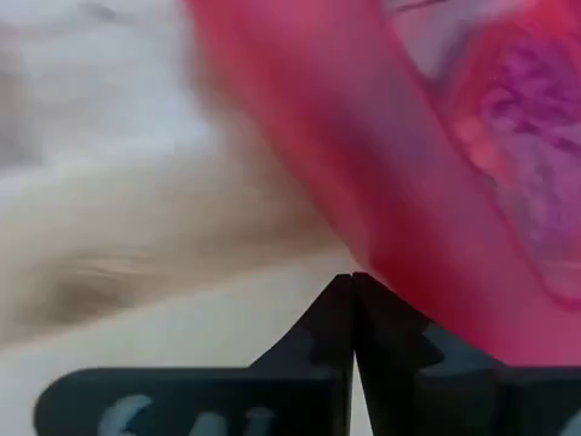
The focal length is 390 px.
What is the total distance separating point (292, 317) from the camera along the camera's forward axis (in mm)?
121

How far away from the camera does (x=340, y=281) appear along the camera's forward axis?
0.320ft

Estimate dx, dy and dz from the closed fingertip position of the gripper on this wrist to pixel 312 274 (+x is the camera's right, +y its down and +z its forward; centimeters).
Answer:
(-1.0, -0.3, 1.4)

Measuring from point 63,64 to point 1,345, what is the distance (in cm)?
7.4

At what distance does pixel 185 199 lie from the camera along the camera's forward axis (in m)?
0.113

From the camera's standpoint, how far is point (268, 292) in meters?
0.119

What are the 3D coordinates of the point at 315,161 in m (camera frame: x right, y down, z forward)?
(0.008, -0.017, 0.118)

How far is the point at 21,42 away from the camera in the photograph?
10.2 centimetres

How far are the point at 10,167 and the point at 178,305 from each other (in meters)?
0.055

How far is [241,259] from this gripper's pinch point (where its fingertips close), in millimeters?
33

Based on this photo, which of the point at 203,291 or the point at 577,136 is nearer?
the point at 203,291

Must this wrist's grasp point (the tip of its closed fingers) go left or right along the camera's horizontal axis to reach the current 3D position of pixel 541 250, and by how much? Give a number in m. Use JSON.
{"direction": "right", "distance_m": 0.077}

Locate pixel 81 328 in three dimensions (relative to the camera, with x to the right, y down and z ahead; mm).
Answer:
(-56, 30, 108)

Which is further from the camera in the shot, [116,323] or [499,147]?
[499,147]

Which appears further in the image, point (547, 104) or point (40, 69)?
point (547, 104)

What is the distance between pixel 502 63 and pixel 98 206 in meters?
0.133

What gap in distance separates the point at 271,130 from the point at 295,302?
0.053 meters

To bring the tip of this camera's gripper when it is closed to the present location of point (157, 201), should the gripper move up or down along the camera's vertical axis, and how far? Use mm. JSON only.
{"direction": "up", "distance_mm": 25}

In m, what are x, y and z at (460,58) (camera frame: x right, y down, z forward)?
(0.055, -0.052, 0.124)

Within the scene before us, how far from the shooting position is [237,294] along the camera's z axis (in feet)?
0.385

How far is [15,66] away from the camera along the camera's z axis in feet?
0.335

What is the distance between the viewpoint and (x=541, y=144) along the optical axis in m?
0.134

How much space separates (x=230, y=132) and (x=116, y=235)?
4.2 centimetres

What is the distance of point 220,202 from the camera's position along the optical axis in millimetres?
115

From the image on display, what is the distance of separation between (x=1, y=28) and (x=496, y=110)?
0.474ft
